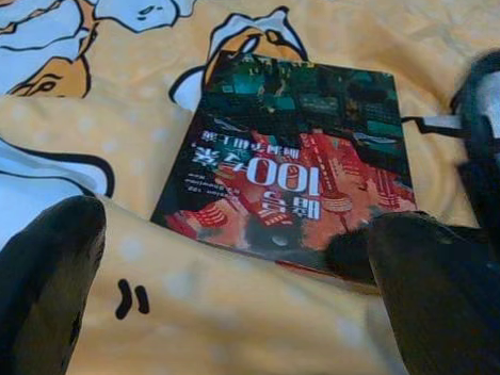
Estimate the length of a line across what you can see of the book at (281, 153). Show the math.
Physical size ≈ 13.9 cm
Endpoints: (188, 128), (412, 190)
Size in the image = √((412 − 188)² + (190 − 128)²) = 232 px
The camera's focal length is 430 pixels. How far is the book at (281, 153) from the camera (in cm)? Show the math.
Distance from the camera = focal length × physical size / size in the image = 430 × 13.9 / 232 = 25.8 cm
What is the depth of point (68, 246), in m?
0.08
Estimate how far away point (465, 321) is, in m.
0.07
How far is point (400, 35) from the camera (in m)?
0.36
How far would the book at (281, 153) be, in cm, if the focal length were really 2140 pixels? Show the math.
Distance from the camera = focal length × physical size / size in the image = 2140 × 13.9 / 232 = 128.2 cm
